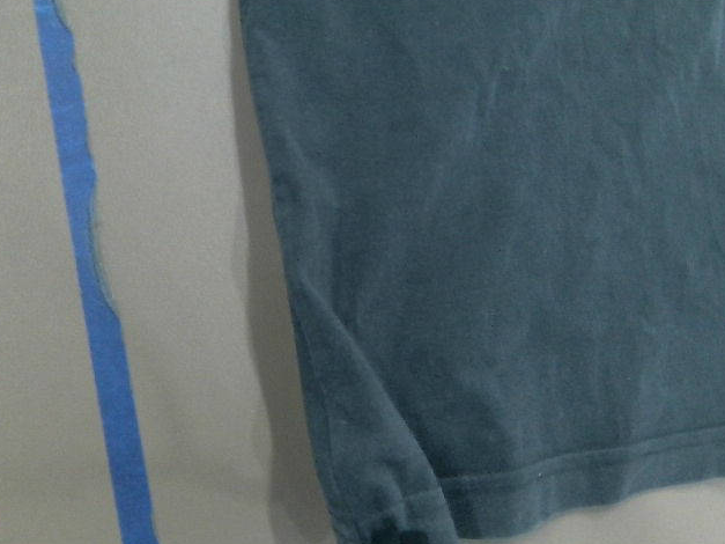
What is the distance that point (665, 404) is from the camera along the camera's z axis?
0.753ft

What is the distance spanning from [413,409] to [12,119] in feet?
0.528

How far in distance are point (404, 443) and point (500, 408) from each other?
0.053m

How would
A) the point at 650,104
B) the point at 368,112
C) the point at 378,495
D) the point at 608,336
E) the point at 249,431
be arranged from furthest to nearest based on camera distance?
the point at 650,104
the point at 608,336
the point at 368,112
the point at 249,431
the point at 378,495

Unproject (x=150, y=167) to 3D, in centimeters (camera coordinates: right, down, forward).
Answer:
(-7.0, -3.5, 17.7)

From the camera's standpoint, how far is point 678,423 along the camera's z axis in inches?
9.10

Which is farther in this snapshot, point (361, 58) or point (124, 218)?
point (361, 58)

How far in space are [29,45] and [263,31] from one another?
0.075 metres

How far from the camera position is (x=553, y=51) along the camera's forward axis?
230mm

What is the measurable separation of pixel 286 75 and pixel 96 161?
0.070 meters

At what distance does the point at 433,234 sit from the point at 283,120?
0.223 feet

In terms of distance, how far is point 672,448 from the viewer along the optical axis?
23.0 cm

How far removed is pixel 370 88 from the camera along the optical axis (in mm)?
201

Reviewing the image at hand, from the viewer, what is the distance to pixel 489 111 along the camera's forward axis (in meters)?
0.216

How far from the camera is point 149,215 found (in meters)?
0.176

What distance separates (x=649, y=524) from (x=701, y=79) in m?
0.205

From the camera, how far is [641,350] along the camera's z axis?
228 mm

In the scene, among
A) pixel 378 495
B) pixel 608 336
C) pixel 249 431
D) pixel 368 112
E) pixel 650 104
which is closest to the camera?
pixel 378 495

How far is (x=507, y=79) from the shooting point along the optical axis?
22.1cm

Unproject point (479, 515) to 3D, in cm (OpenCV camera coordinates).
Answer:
(4.2, 8.7, 19.2)

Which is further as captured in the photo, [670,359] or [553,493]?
[670,359]

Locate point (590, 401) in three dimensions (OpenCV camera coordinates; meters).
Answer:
(0.092, 0.052, 0.217)

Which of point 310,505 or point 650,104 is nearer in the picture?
point 310,505
